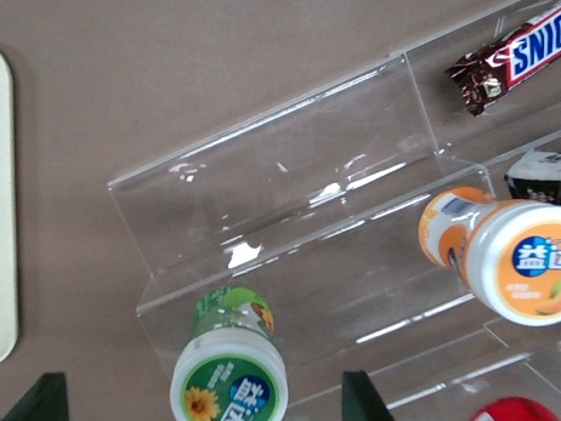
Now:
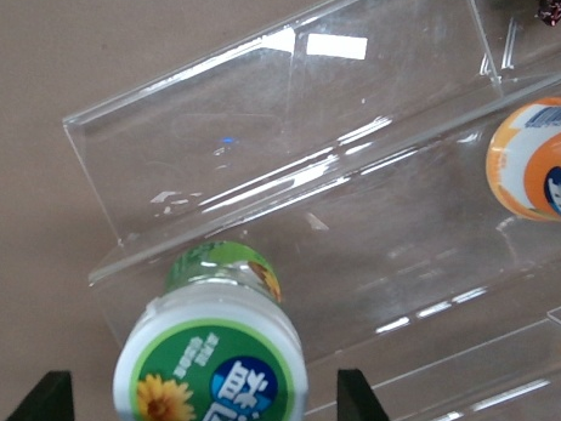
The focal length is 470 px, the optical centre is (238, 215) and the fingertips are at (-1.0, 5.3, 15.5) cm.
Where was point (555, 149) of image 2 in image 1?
[452, 235]
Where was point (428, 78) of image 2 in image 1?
[387, 150]
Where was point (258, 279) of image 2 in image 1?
[257, 318]
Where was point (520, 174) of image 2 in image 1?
[436, 244]
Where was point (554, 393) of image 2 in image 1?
[462, 385]
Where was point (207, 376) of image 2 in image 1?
[227, 387]
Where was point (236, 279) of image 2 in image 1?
[242, 323]
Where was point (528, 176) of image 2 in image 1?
[440, 248]
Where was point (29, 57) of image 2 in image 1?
[79, 131]
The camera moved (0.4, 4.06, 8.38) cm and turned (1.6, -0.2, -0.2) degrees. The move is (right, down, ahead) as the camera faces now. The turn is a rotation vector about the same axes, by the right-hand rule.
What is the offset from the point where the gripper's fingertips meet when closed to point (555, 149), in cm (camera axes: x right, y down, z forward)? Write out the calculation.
In image 1: (452, 235)
Lens distortion: small
With the camera's turn undone = (452, 235) rotated by (-1.6, 0.2, 0.2) degrees = (454, 249)
Disparity in x = 454 - 555 = -101 px
Pixels from centre = 454 - 238 = 216 px
Depth = (focal length × move right - pixels from centre × move ahead) / disparity = (470 × 0.4 - 216 × 8.38) / (-101) = (188 - 1810.08) / (-101) = -1622.08 / (-101) = 16.1 cm
Right of the camera = (x - centre x) × depth / focal length = (555 - 238) × 16.1 / 470 = 10.9 cm
Down from the camera = (y - centre y) × depth / focal length = (149 - 215) × 16.1 / 470 = -2.3 cm
Offset = (right, down, depth) - fingertips = (10.9, -2.3, 16.1) - (-1.0, 5.3, 15.5) = (11.9, -7.6, 0.6) cm
Between the fingers? no
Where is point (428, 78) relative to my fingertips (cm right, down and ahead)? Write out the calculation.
In image 1: (387, 150)
Lens distortion: small
With the camera's turn undone = (387, 150) rotated by (-1.6, 0.2, 0.2) degrees = (388, 164)
Disparity in y = 164 - 78 = 86 px
Pixels from centre = 164 - 215 = -51 px
Depth = (focal length × move down - pixels from centre × move ahead) / disparity = (470 × 4.06 - (-51) × 8.38) / 86 = (1908.2 - (-427.38)) / 86 = 2335.58 / 86 = 27.2 cm
Right of the camera = (x - centre x) × depth / focal length = (428 - 238) × 27.2 / 470 = 11.0 cm
Down from the camera = (y - centre y) × depth / focal length = (78 - 215) × 27.2 / 470 = -7.9 cm
Offset = (right, down, depth) - fingertips = (11.0, -7.9, 27.2) - (-1.0, 5.3, 15.5) = (12.0, -13.2, 11.7) cm
Between the fingers? no
